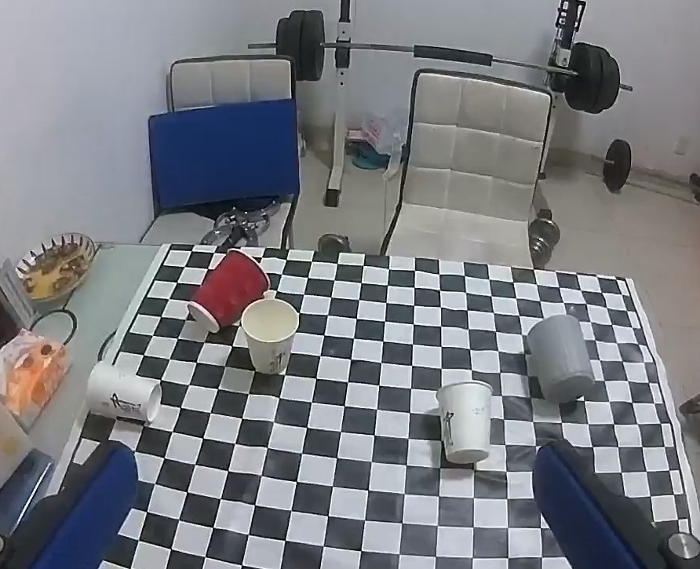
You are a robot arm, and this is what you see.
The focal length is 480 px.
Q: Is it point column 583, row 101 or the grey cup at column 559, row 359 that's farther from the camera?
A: point column 583, row 101
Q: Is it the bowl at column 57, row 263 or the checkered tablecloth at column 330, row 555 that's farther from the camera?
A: the bowl
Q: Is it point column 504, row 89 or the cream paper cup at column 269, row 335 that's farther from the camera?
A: point column 504, row 89
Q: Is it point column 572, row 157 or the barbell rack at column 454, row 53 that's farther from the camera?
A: point column 572, row 157
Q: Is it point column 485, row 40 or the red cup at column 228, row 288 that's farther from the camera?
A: point column 485, row 40
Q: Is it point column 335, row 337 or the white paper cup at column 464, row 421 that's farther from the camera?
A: point column 335, row 337
